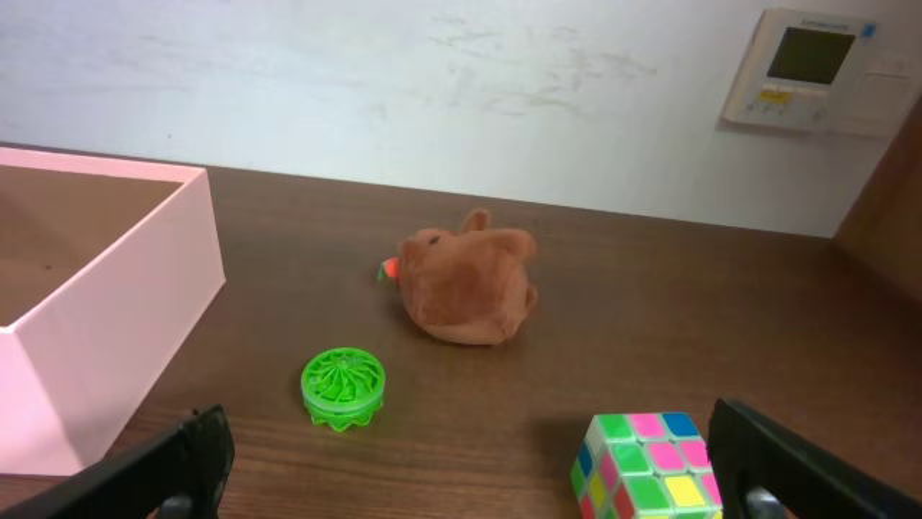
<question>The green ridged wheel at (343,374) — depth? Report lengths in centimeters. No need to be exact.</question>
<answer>Approximately 30 cm.</answer>
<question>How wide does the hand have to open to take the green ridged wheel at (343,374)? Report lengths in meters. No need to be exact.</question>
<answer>It's about 0.05 m across.</answer>
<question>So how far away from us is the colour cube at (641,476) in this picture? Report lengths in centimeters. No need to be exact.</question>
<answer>Its depth is about 22 cm.</answer>
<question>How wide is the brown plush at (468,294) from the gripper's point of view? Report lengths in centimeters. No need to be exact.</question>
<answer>It's about 10 cm across.</answer>
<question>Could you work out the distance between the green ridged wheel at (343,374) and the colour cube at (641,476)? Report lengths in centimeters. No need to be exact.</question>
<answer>My estimate is 18 cm.</answer>
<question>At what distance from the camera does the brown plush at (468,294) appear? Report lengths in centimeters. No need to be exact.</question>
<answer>It's about 34 cm away.</answer>
